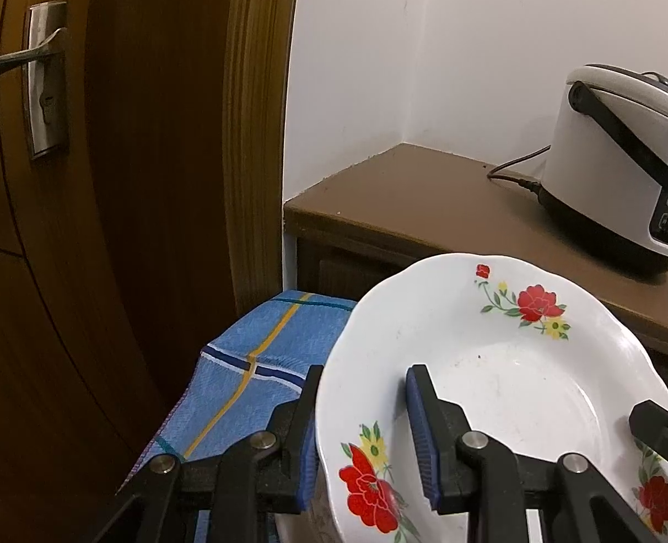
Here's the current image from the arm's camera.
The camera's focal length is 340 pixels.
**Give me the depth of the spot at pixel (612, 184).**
9.1 inches

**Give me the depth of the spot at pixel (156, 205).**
10.2 inches

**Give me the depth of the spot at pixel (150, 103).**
8.3 inches

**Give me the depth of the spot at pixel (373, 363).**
4.5 inches

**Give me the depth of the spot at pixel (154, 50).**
7.3 inches

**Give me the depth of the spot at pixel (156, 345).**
15.2 inches

